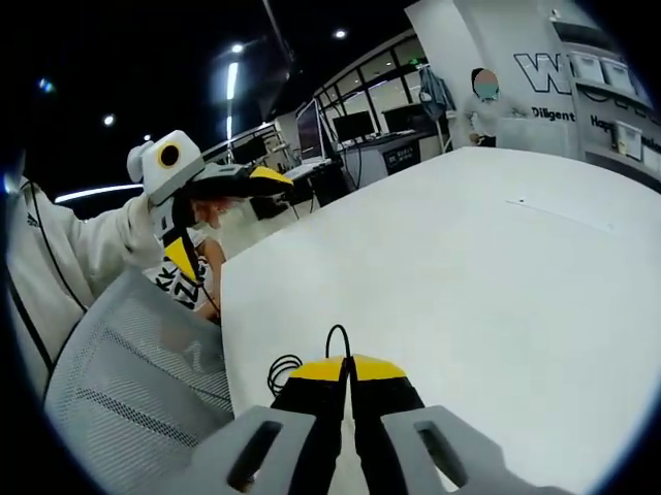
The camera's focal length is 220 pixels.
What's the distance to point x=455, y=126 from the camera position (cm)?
190.0 centimeters.
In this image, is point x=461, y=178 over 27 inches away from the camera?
No.
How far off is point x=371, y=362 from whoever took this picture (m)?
0.099 meters.
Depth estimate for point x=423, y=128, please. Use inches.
83.1 inches.
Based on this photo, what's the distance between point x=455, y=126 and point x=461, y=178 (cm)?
208.2 centimeters.
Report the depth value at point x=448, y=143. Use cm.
211.4 centimeters.
